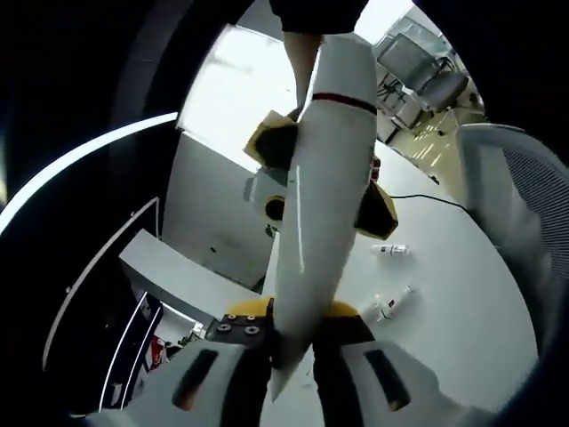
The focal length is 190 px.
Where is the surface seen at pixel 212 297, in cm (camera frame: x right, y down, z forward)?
(-117.8, 129.6, 252.6)

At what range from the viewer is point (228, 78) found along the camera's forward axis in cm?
190.4

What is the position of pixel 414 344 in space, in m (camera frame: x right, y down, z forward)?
(0.248, 0.257, 0.235)

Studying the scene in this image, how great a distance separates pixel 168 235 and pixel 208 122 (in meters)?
2.58

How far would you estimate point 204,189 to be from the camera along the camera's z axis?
278.9cm

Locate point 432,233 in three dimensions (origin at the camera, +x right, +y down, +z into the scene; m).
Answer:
(0.339, 0.046, 0.343)

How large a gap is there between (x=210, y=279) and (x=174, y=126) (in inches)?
98.33

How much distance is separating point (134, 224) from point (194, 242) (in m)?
1.29

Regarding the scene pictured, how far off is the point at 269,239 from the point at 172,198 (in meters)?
1.96

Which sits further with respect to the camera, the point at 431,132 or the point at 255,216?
the point at 255,216

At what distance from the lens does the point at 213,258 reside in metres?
3.52

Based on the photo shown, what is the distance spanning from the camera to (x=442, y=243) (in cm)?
30.4

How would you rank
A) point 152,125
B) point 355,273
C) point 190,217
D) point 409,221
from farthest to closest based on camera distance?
point 190,217
point 152,125
point 355,273
point 409,221

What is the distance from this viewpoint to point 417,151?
1537 mm

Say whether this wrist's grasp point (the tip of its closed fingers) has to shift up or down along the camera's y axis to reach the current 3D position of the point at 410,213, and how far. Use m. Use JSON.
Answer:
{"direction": "up", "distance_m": 0.052}

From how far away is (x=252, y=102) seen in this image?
82.56 inches

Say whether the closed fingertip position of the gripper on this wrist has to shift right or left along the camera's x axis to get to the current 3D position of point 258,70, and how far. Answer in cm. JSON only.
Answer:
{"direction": "left", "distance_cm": 37.4}

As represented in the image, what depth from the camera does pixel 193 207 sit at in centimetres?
298.9

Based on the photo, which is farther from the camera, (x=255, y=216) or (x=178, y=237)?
(x=178, y=237)

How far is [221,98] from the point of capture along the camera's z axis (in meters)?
2.07

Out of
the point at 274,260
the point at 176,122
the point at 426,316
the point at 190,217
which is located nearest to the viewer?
the point at 426,316

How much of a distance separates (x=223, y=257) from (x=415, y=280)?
3.57m

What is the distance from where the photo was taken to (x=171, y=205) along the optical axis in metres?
3.04

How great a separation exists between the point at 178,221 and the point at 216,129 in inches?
77.48

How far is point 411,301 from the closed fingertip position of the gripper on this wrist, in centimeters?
35.5

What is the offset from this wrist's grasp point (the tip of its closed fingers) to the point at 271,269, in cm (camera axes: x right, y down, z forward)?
(-11.9, 35.6, 121.0)

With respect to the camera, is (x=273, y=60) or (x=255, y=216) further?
(x=255, y=216)
